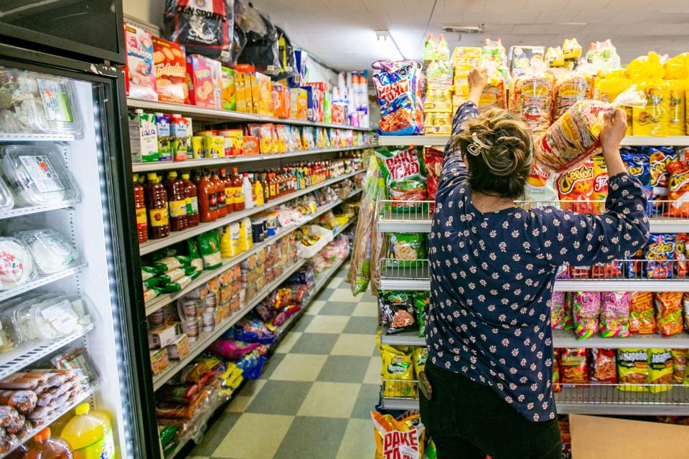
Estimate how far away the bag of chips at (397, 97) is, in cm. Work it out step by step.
Edges: (396, 60), (398, 135)
True span ≈ 34.6 cm
Span in the image = √((398 - 396)² + (135 - 60)²) = 75 px
Focal length ≈ 470 px
Distance = focal length × true span / span in the image = 470 × 34.6 / 75 = 216.8 cm
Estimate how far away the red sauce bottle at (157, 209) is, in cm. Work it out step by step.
Edges: (155, 172), (159, 238)
True span ≈ 36.6 cm
Span in the image = √((159 - 155)² + (238 - 172)²) = 66 px
Distance = focal length × true span / span in the image = 470 × 36.6 / 66 = 260.6 cm
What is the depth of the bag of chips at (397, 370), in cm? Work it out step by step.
Edges: (391, 346), (395, 397)
True span ≈ 25.8 cm
Span in the image = √((395 - 391)² + (397 - 346)²) = 51 px
Distance = focal length × true span / span in the image = 470 × 25.8 / 51 = 237.8 cm
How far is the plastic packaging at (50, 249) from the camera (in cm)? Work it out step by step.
Edges: (37, 229), (63, 270)
True span ≈ 18.1 cm
Span in the image = √((63 - 37)² + (270 - 229)²) = 49 px
Distance = focal length × true span / span in the image = 470 × 18.1 / 49 = 173.6 cm
